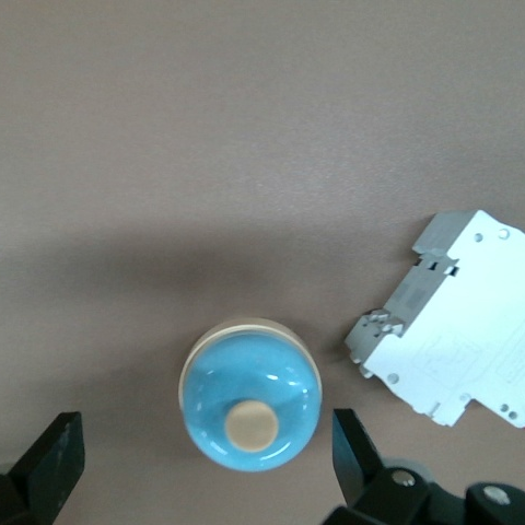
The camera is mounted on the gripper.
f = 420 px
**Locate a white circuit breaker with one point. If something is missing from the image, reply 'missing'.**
(468, 334)

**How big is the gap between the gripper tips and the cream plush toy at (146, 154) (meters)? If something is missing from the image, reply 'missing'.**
missing

